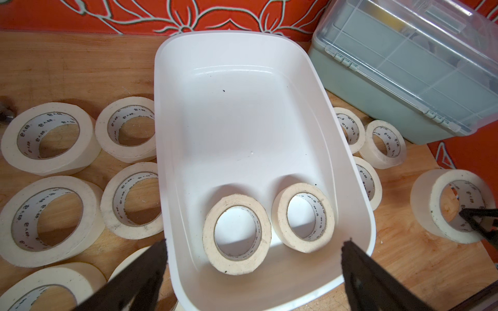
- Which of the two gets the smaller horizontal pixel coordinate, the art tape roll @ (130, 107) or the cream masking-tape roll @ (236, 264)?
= the art tape roll
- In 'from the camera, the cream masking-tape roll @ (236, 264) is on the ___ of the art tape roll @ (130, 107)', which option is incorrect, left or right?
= left
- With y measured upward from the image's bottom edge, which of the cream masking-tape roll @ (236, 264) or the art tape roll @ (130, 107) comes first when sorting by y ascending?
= the cream masking-tape roll
